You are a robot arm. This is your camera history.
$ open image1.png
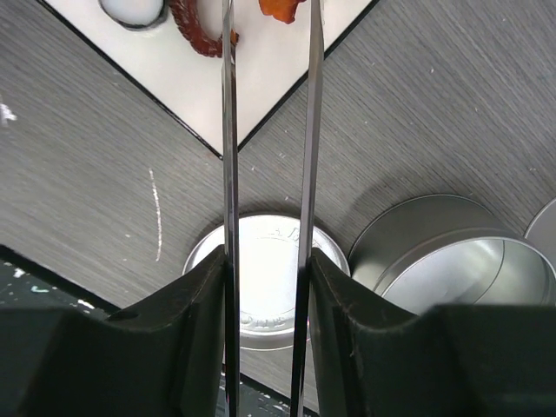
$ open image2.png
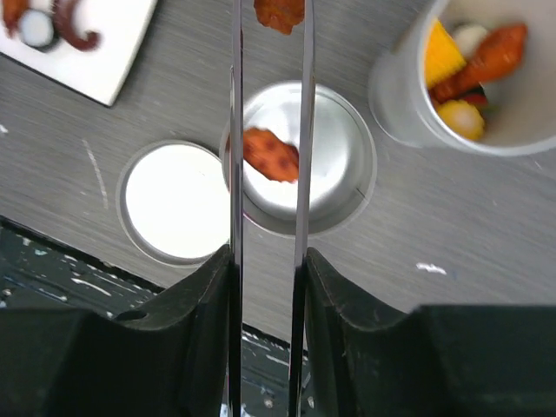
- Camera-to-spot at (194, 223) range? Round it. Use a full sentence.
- The photo places the spot at (194, 223) at a depth of 38 cm.
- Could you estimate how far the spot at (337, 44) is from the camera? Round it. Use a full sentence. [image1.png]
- The spot at (337, 44) is at a depth of 20 cm.
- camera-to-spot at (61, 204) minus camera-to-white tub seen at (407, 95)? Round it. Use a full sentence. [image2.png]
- Taking the white tub seen at (407, 95) as the reference, the spot at (61, 204) is farther away by 18 cm.
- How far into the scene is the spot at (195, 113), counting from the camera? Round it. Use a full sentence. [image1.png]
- Relative to the camera, the spot at (195, 113) sits at a depth of 21 cm.
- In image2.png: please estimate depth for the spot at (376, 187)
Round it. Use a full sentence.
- The camera depth at the spot at (376, 187) is 36 cm.
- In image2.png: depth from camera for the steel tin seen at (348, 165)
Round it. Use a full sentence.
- Relative to the camera, the steel tin seen at (348, 165) sits at a depth of 35 cm.
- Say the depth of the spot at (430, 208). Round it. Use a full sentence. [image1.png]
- The camera is separated from the spot at (430, 208) by 25 cm.
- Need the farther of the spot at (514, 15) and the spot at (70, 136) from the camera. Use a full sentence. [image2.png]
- Of the pair the spot at (514, 15) and the spot at (70, 136), the one farther out is the spot at (70, 136).
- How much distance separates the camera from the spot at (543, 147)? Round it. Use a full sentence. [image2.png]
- The spot at (543, 147) sits 19 cm from the camera.
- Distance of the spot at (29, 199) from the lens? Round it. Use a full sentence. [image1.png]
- Measured from the camera, the spot at (29, 199) is 25 cm away.
